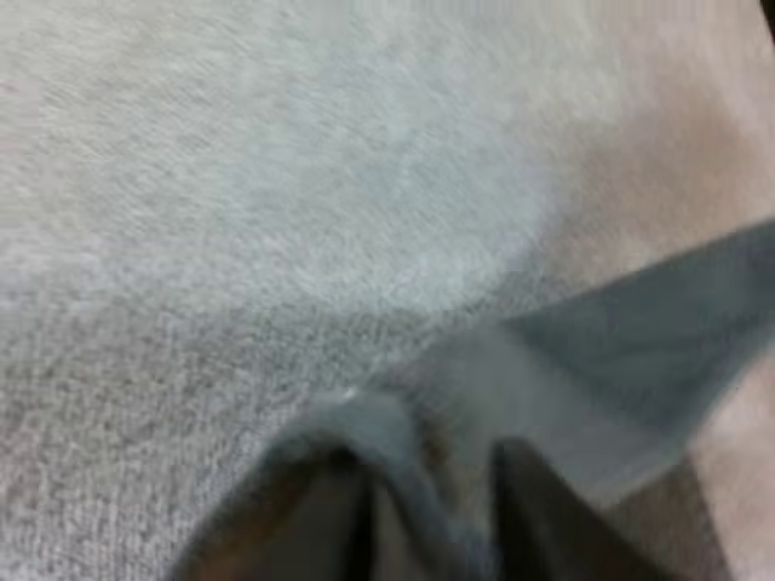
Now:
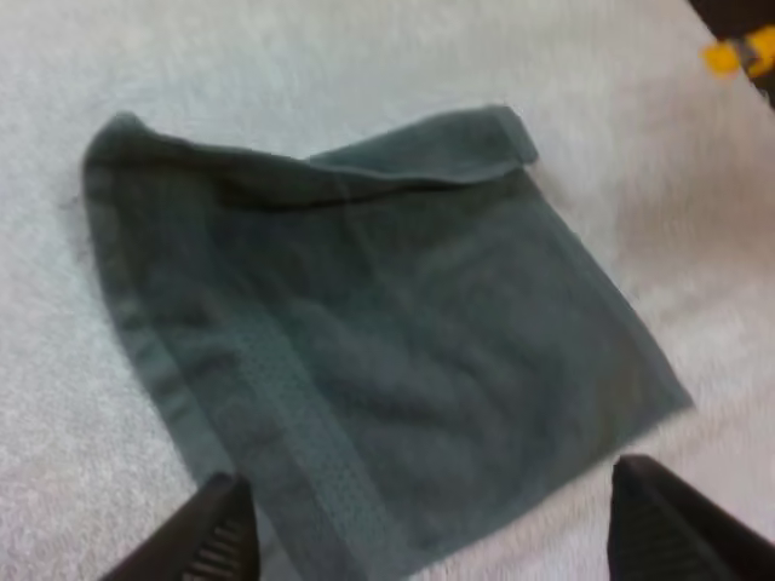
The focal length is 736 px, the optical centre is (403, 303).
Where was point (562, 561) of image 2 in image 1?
out of view
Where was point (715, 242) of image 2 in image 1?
out of view
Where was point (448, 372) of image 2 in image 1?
out of view
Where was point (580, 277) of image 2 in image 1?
out of view
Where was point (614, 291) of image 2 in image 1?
out of view
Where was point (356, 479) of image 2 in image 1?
out of view
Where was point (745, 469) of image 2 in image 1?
out of view
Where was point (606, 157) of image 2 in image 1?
[745, 406]
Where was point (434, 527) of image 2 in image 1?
out of view
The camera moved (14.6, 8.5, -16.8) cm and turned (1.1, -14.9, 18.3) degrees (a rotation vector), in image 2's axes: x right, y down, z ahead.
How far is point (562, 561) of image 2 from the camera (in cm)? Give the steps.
In image 1: out of view, so can't triangulate
Estimated depth: about 35.8 cm
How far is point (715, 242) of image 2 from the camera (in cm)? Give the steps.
In image 1: out of view, so can't triangulate
Estimated depth: about 50.5 cm
